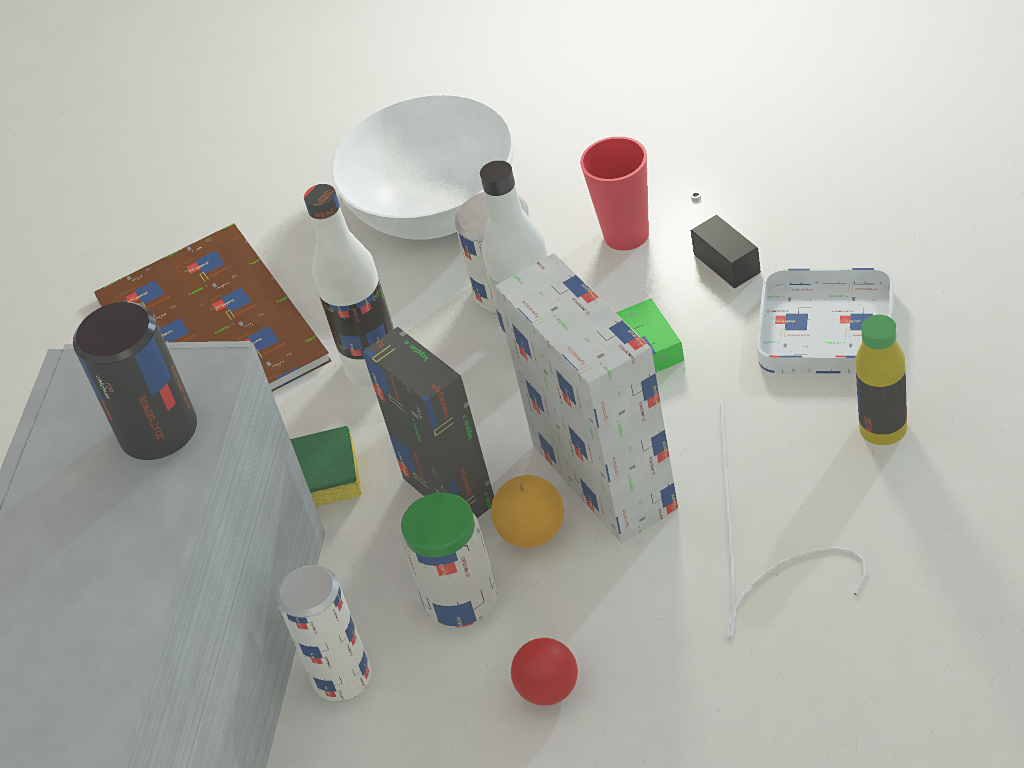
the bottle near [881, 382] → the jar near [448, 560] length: 42 cm
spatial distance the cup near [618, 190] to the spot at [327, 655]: 58 cm
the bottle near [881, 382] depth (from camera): 174 cm
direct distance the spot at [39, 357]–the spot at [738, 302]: 73 cm
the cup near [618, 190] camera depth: 196 cm
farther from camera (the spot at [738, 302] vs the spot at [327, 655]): The spot at [738, 302]
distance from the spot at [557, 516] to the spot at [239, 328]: 46 cm
